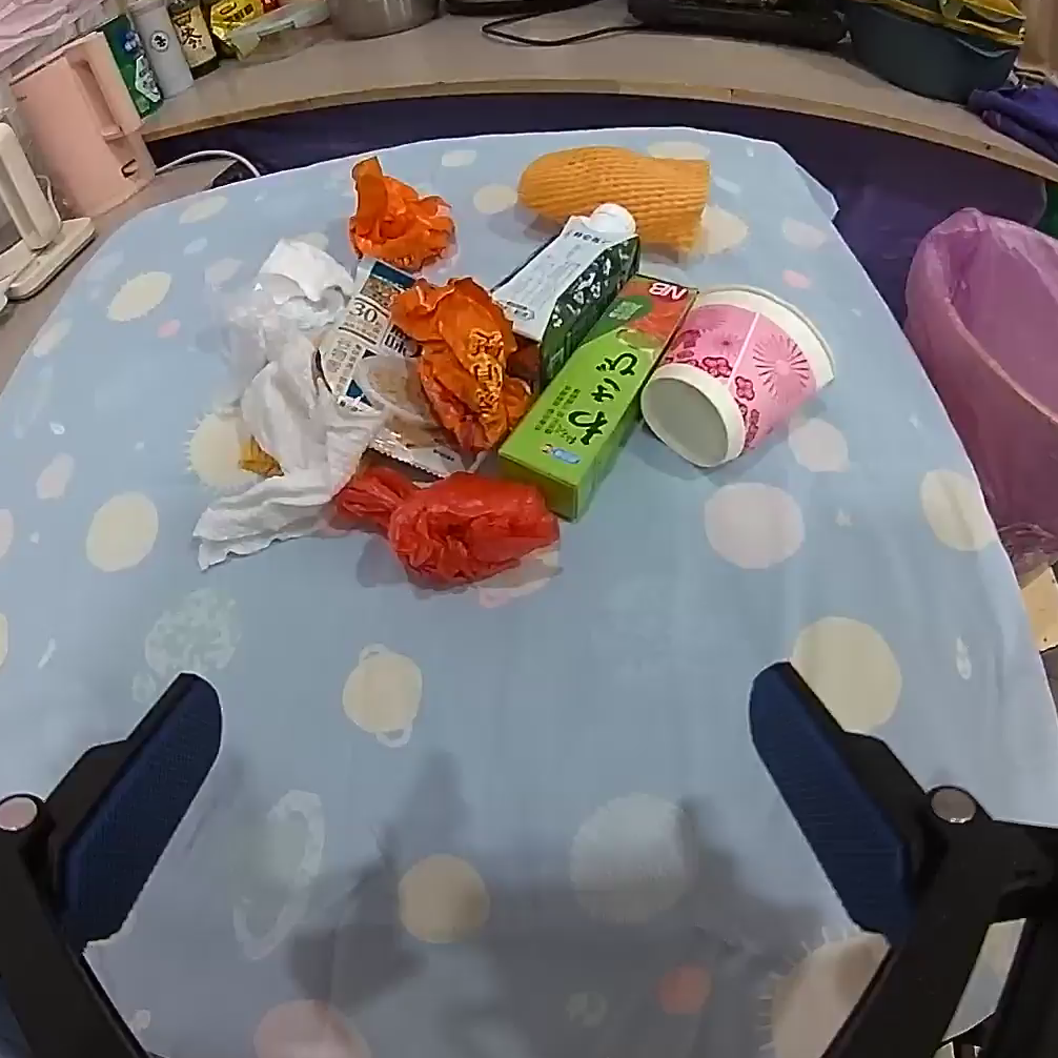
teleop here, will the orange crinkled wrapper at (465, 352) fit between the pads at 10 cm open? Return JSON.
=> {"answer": true}
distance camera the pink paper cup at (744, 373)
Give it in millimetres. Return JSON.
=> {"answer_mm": 266}
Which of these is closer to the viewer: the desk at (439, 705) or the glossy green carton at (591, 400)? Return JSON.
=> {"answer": "desk"}
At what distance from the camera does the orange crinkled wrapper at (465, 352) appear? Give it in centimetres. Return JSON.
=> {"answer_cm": 28.7}
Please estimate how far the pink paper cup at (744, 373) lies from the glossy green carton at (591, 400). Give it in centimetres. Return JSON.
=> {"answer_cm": 7.1}
